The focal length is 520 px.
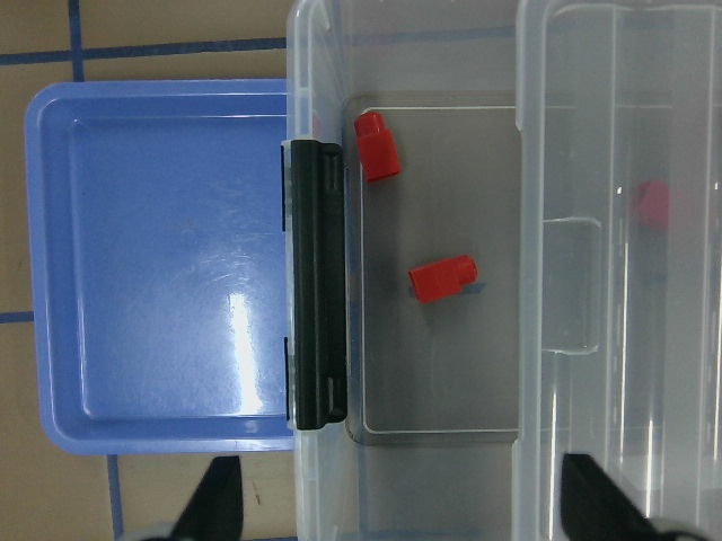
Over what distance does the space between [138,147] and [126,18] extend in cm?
11.9

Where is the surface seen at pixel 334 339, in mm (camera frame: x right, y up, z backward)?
(-20, -44, -331)

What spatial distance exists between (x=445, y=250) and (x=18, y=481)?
1.538 feet

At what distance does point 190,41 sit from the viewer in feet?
1.584

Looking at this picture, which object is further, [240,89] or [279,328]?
[279,328]

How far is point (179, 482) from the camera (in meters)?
0.504

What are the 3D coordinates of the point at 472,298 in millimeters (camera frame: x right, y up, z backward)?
(101, -27, -495)

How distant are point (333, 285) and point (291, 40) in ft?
0.507

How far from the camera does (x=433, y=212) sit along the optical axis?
1.608 ft

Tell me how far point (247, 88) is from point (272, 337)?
22.8cm

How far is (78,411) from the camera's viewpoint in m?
0.492

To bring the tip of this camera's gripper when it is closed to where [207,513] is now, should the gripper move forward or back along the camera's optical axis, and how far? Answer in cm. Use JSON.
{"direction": "back", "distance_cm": 4.7}

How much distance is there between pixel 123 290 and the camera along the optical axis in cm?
49.2

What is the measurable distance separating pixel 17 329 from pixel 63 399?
0.273 ft

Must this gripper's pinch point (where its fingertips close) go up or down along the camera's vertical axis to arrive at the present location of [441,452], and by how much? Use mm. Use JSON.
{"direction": "down", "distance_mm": 117}

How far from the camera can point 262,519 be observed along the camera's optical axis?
50.7 cm

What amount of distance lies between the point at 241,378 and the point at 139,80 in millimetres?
285

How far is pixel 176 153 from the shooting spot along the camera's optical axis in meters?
0.486

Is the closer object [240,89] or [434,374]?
[240,89]

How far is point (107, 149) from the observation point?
485mm

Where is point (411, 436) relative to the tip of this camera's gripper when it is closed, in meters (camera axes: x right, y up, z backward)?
(0.032, -0.102, -0.341)

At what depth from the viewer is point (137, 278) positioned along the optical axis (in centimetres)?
49.2

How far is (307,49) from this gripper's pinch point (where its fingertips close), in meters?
0.254

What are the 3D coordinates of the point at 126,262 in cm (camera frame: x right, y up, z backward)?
(-22.5, 0.7, -49.1)

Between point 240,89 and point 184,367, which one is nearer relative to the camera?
point 240,89
